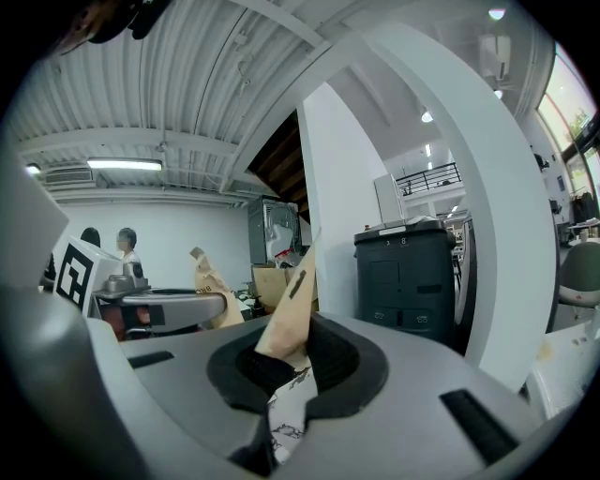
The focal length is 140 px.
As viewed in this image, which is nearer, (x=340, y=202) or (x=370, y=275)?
(x=370, y=275)

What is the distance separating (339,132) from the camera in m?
1.408

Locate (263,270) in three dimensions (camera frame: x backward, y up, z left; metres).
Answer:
(-1.037, -0.225, 0.288)

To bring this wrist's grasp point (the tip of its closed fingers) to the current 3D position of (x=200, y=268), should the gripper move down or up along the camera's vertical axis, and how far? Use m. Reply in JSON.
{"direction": "up", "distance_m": 0.024}

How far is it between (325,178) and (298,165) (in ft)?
3.785

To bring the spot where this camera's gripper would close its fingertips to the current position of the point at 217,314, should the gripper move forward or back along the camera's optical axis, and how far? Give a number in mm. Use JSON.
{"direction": "forward", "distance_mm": 22}

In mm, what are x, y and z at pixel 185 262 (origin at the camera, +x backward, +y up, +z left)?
(-2324, -422, 2319)

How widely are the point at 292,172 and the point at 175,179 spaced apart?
234.3cm

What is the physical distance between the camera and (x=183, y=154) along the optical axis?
5.194 feet

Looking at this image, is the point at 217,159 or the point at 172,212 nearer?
the point at 217,159

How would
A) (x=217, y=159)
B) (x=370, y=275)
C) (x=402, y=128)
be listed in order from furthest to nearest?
(x=402, y=128) → (x=217, y=159) → (x=370, y=275)

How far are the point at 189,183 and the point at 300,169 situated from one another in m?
2.329

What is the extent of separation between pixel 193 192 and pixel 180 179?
38.0cm

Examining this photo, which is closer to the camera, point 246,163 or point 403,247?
point 403,247

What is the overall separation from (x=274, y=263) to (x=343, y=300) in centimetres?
74.6

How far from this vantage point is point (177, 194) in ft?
7.140

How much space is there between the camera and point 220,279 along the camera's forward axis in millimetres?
139

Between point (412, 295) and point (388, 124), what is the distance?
18.061 feet

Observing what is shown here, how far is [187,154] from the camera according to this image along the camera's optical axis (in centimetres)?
161.2

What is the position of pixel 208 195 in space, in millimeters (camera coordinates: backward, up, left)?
(-2587, 957, 1966)

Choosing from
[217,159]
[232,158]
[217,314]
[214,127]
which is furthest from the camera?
[217,159]

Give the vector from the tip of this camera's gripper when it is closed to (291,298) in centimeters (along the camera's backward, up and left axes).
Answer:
(3.1, 2.1, -0.1)

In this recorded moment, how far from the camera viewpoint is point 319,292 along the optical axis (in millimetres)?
920

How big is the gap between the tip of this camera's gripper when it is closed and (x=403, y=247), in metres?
0.720

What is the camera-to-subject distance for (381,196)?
5.880ft

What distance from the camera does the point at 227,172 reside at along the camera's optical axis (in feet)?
6.573

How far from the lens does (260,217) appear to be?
1665 mm
